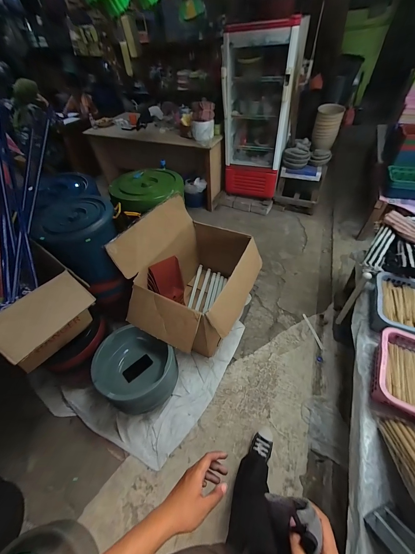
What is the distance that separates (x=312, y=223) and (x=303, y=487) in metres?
2.07

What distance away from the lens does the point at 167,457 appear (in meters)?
1.10

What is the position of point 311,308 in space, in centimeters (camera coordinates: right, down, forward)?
(76.5, 23.1, 164.2)

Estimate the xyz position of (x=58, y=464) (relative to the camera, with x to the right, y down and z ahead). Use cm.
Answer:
(-75.5, 95.0, 113.2)

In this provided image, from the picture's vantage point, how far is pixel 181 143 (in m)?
2.10

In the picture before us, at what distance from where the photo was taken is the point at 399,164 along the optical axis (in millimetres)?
1777

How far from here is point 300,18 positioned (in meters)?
1.38

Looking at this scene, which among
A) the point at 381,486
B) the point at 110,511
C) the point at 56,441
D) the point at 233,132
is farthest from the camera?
the point at 233,132

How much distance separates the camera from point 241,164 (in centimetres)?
219.3

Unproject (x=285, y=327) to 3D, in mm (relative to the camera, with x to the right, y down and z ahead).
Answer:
(540, 351, 1552)

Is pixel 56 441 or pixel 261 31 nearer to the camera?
pixel 56 441

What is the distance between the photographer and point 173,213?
4.583 ft

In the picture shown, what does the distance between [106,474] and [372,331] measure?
4.713ft

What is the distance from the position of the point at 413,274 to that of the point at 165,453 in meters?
1.49

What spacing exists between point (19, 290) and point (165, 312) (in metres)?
0.62

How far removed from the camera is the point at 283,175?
7.244 ft

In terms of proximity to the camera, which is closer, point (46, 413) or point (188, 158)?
point (46, 413)

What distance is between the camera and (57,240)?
3.307 feet

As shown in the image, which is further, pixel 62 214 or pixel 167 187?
pixel 167 187

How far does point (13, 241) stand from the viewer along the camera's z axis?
0.94 meters

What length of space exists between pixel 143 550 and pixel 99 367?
2.732 ft

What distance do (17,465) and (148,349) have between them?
0.80m

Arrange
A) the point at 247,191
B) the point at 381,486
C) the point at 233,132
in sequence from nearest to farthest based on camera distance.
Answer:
the point at 381,486
the point at 233,132
the point at 247,191
